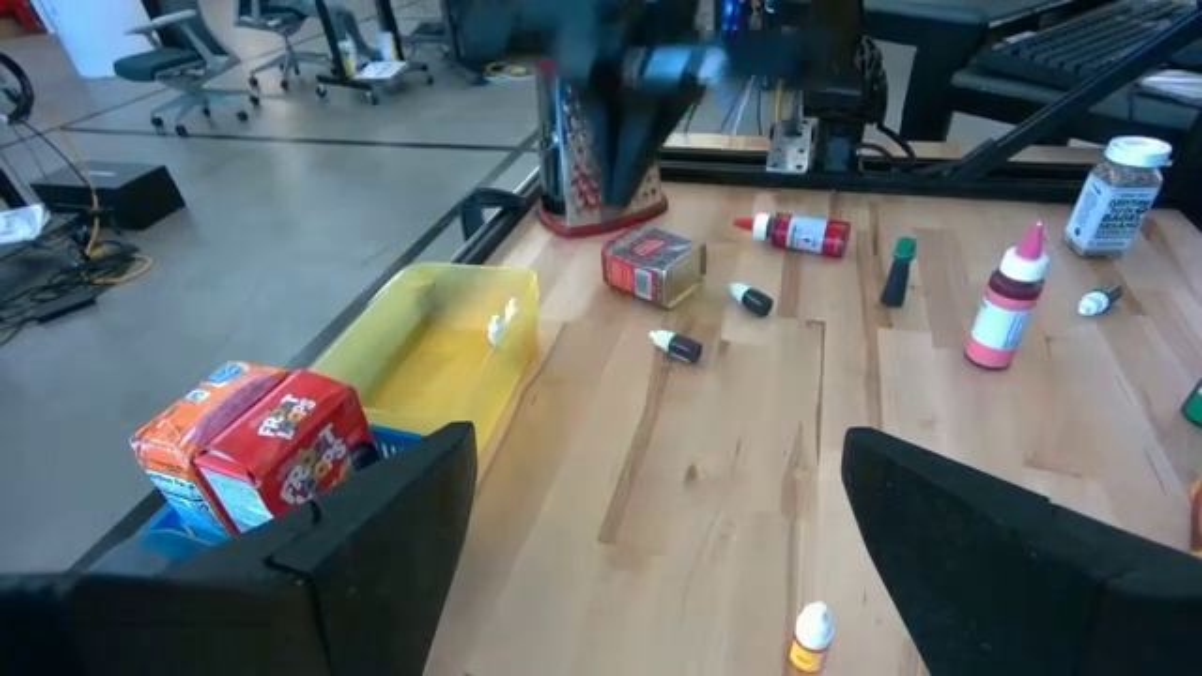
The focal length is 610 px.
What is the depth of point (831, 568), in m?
0.327
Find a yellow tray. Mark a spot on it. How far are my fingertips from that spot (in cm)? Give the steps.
Where the fingertips would meet: pixel (662, 451), depth ≈ 11.0 cm
Yellow tray: pixel (432, 376), depth ≈ 46.5 cm
Ahead = object depth - fingertip depth = 46.5 - 11.0 = 35.5 cm
Right of the fingertips ≈ -14.3 cm
Down from the fingertips ≈ 0.5 cm
Total distance = sqrt(ahead^2 + right^2 + down^2) = sqrt(35.5^2 + (-14.3)^2 + 0.5^2) = 38.3 cm
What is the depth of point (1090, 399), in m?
0.385
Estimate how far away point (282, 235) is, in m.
2.206
